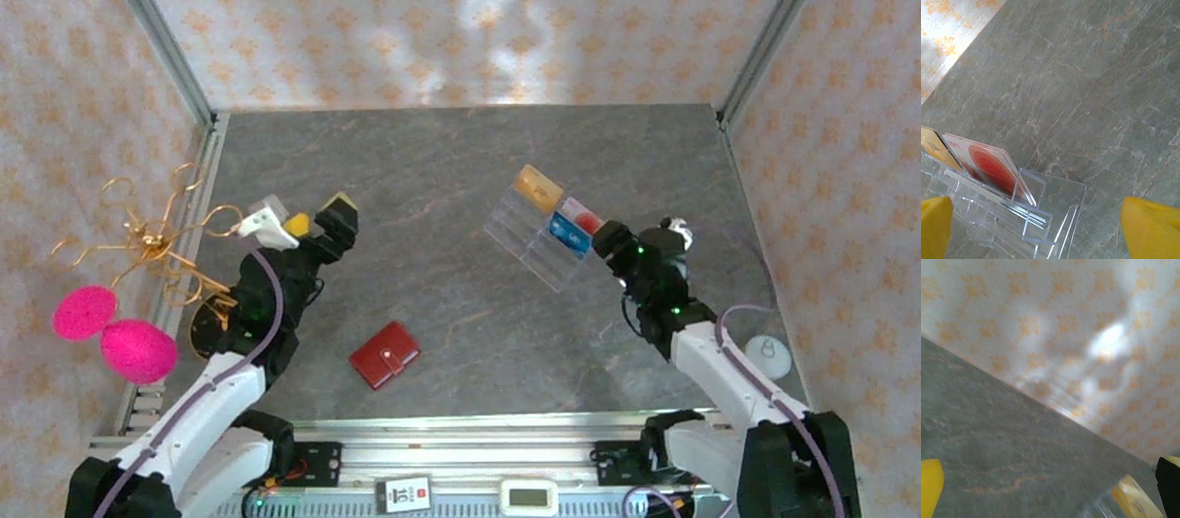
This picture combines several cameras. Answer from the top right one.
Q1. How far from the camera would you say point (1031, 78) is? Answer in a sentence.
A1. The depth of point (1031, 78) is 12.1 inches.

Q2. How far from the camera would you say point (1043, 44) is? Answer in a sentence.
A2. The depth of point (1043, 44) is 12.5 inches.

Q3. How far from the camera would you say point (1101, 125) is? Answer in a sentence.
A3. The depth of point (1101, 125) is 8.7 inches.

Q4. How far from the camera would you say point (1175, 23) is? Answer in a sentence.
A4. The depth of point (1175, 23) is 8.3 inches.

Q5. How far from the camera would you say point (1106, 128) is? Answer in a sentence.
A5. The depth of point (1106, 128) is 8.6 inches.

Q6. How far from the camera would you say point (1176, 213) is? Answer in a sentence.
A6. The depth of point (1176, 213) is 3.0 inches.

